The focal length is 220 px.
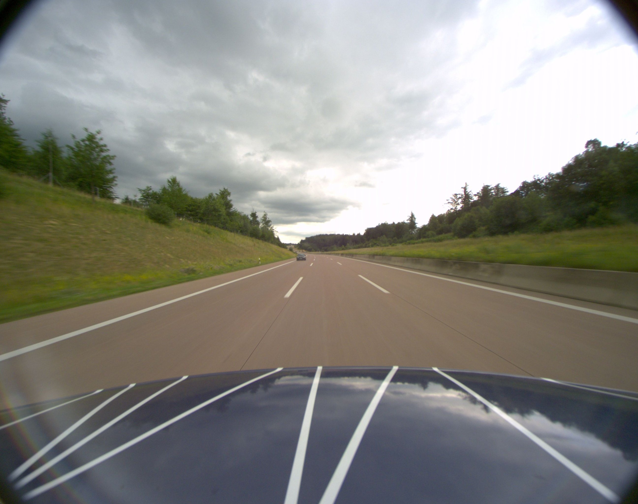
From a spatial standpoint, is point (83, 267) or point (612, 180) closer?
point (83, 267)

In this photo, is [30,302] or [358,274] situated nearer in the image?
[30,302]

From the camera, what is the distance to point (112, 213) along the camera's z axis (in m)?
24.6

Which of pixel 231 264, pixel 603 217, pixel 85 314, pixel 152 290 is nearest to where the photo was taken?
pixel 85 314

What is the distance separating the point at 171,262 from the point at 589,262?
25108 millimetres

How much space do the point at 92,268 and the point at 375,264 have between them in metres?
22.9

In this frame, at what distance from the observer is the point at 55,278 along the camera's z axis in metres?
11.0

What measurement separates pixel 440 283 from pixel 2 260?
20285 mm

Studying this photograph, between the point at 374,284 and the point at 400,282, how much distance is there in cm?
140

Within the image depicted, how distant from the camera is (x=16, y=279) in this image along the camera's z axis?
976 centimetres

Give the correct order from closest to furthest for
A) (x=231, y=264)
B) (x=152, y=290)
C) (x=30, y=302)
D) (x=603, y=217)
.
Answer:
(x=30, y=302), (x=152, y=290), (x=231, y=264), (x=603, y=217)

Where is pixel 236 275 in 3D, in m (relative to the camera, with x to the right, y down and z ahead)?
(-6.39, 1.64, 17.06)

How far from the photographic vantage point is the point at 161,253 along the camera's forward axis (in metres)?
21.2

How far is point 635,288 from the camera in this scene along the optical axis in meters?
5.03

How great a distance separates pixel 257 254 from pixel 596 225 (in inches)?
2230

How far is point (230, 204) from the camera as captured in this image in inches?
3042

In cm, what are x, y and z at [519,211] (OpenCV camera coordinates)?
(4590, -1002, 5153)

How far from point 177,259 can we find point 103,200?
53.8ft

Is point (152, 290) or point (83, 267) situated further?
point (83, 267)

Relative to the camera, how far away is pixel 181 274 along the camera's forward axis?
17.1 m

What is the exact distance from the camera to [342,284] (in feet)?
36.4

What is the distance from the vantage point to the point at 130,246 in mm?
19004

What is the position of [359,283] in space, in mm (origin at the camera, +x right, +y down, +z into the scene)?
(1945, 1449, 11044)
